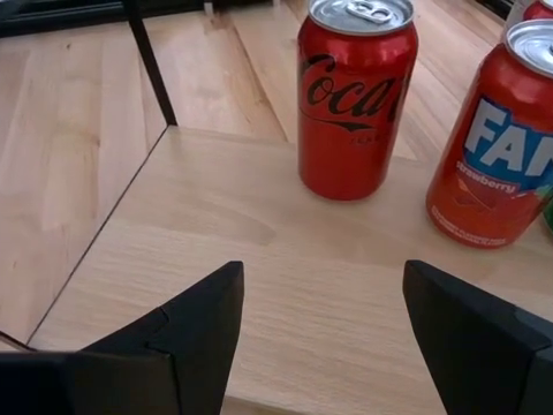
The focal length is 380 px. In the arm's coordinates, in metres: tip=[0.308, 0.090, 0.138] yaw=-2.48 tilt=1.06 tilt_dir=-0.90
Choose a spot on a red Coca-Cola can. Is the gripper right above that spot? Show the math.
Red Coca-Cola can: at (358, 39)
Spot straight below the gripper: (319, 383)
Offset right in the picture ~ 0.021 m
Offset up in the picture ~ 0.123 m
Picture right, in the arm's axes = (cos(yaw), sin(yaw)) = (cos(-2.48), sin(-2.48)) = (-0.789, -0.614)
Picture up, in the arm's axes = (-sin(yaw), cos(yaw)) = (0.614, -0.789)
Move = offset right * picture right + offset up * picture up = 0.021 * (-0.789, -0.614) + 0.123 * (0.614, -0.789) = (0.059, -0.110) m
Target = tip + move = (0.308, 0.090) + (0.059, -0.110) = (0.367, -0.020) m
Length of the move = sqrt(0.059**2 + (-0.110)**2) = 0.125 m
Lined up (within 0.02 m)? 0.125 >= 0.02, so no
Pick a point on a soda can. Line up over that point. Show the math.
Soda can: at (551, 90)
Spot straight below the gripper: (319, 383)
Offset right in the picture ~ 0.098 m
Offset up in the picture ~ 0.083 m
Picture right, in the arm's axes = (cos(yaw), sin(yaw)) = (cos(-2.48), sin(-2.48)) = (-0.789, -0.614)
Picture up, in the arm's axes = (-sin(yaw), cos(yaw)) = (0.614, -0.789)
Move = offset right * picture right + offset up * picture up = 0.098 * (-0.789, -0.614) + 0.083 * (0.614, -0.789) = (-0.026, -0.126) m
Target = tip + move = (0.308, 0.090) + (-0.026, -0.126) = (0.282, -0.036) m
Length of the move = sqrt((-0.026)**2 + (-0.126)**2) = 0.129 m
Already lined up (within 0.02 m)? 0.129 >= 0.02, so no
